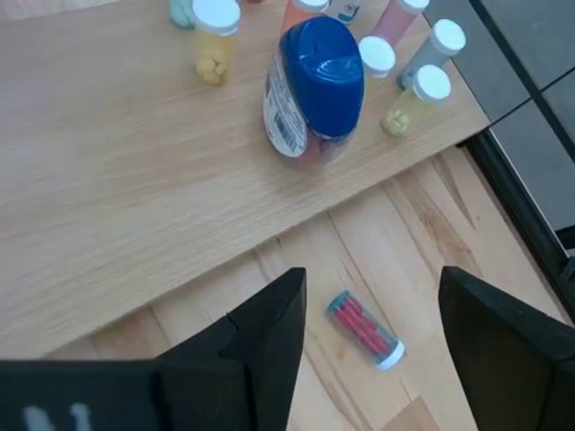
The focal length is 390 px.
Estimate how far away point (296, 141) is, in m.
0.240
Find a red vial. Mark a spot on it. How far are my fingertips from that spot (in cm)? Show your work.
Where the fingertips would meet: pixel (376, 283), depth ≈ 10.9 cm
Red vial: pixel (362, 326), depth ≈ 29.6 cm
Ahead = object depth - fingertip depth = 29.6 - 10.9 = 18.7 cm
Right of the fingertips ≈ 0.7 cm
Down from the fingertips ≈ 6.5 cm
Total distance = √(ahead² + right² + down²) = √(18.7² + 0.7² + 6.5²) = 19.8 cm
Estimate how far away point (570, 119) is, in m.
1.809
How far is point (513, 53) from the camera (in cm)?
178.5
